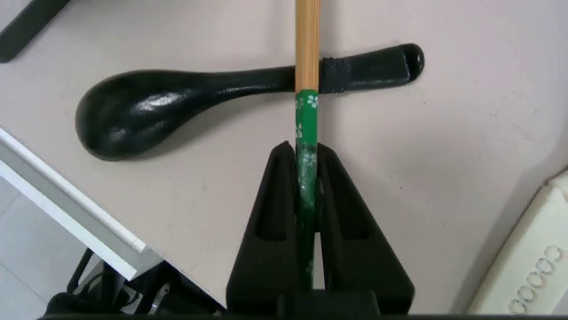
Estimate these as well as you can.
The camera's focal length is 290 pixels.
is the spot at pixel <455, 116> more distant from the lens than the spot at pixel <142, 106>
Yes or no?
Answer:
Yes
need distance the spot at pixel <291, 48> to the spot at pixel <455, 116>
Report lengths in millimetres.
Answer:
Approx. 87 millimeters
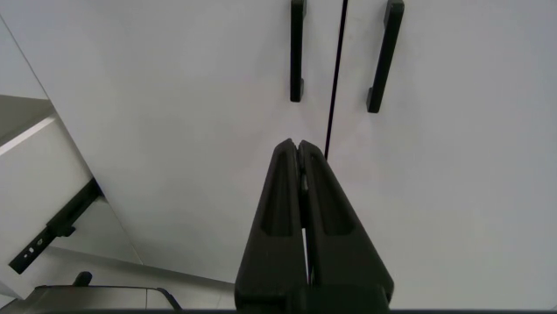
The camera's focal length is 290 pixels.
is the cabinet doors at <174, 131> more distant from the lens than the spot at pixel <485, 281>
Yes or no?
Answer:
No
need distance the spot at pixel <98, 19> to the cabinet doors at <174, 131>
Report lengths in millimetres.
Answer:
Approx. 147 millimeters
